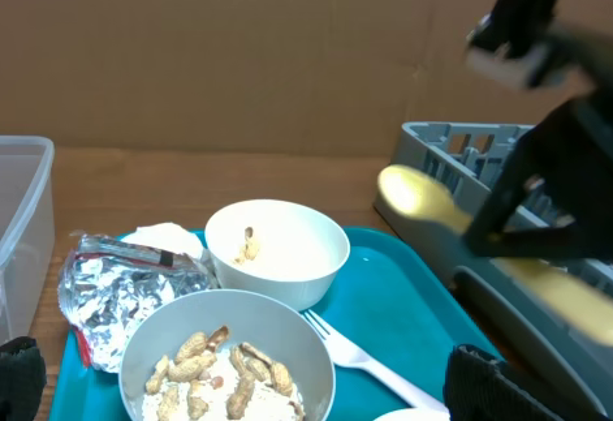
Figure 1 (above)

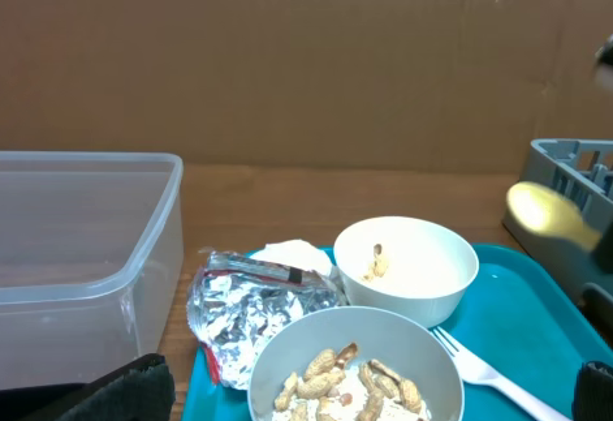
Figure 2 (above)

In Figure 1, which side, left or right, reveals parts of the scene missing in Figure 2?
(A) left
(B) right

(B) right

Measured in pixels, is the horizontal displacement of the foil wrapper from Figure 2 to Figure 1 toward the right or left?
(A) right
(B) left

(B) left

